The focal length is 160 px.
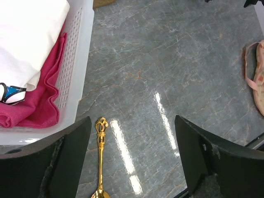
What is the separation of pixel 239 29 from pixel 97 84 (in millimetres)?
568

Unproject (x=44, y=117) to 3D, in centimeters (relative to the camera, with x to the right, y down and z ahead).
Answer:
(-13.2, 2.6, 23.4)

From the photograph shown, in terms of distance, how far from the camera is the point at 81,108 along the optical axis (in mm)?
321

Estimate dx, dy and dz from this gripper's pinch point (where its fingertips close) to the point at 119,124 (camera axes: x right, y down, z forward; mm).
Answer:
(-31, 34, 200)

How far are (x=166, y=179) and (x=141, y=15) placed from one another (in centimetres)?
40.9

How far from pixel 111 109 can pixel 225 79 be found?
389 mm

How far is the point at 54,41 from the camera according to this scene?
0.273 m

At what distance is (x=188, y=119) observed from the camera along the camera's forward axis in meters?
0.430

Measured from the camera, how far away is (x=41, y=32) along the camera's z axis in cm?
24.8

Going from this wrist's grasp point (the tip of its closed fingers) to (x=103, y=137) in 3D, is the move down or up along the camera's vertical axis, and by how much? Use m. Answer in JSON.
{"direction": "down", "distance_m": 0.060}

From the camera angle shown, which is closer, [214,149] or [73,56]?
[214,149]

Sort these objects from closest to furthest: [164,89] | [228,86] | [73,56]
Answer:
[73,56] < [164,89] < [228,86]

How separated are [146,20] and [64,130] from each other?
0.392 meters

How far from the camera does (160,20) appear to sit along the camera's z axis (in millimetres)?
436

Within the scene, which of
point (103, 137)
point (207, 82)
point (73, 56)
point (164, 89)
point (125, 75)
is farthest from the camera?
point (207, 82)

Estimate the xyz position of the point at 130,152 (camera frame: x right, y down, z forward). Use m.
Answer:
(-0.008, 0.114, 0.352)

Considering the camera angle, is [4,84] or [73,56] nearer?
[4,84]

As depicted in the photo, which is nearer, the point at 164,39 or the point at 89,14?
the point at 89,14

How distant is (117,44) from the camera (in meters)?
0.373

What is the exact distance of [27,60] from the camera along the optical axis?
0.748 feet

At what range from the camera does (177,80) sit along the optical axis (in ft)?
1.418

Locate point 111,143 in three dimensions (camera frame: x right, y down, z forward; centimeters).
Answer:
(-4.7, 9.1, 33.7)

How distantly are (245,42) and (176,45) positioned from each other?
0.334 meters

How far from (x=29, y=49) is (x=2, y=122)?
10.8 centimetres

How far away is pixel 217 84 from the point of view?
0.496 meters

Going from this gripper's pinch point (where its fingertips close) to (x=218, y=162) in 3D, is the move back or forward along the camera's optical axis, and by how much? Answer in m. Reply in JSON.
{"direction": "back", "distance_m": 0.077}

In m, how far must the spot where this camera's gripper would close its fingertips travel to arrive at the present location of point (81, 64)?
0.129
